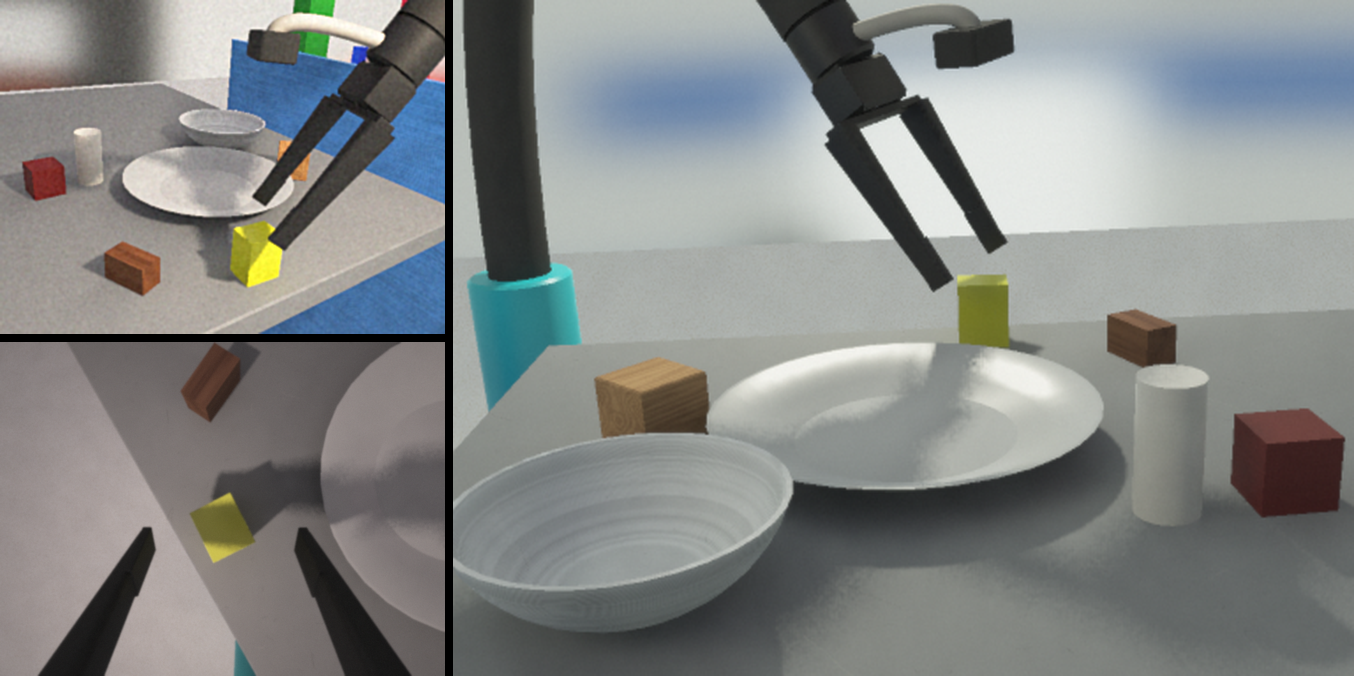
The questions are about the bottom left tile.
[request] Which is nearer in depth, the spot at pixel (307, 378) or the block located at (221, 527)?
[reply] block located at (221, 527)
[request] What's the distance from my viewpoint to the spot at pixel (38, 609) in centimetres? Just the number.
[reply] 113.4
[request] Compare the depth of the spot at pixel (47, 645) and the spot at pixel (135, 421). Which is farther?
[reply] spot at pixel (47, 645)
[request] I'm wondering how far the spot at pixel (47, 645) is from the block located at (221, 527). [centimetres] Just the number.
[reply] 143.4
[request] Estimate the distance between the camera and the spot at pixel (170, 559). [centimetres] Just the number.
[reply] 109.5
